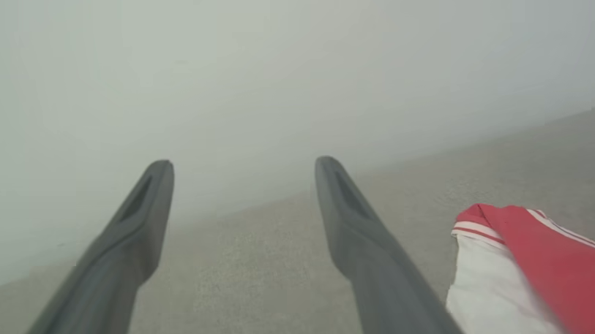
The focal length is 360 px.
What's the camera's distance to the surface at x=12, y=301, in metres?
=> Somewhere near 0.358 m.
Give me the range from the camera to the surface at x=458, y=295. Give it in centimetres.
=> Depth: 28.1 cm.
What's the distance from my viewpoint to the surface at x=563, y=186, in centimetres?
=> It's about 37.6 cm away.
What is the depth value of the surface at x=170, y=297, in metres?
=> Around 0.321 m.
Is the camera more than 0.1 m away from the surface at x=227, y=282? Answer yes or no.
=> yes
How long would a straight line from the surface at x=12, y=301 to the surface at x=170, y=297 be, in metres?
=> About 0.198 m apart.
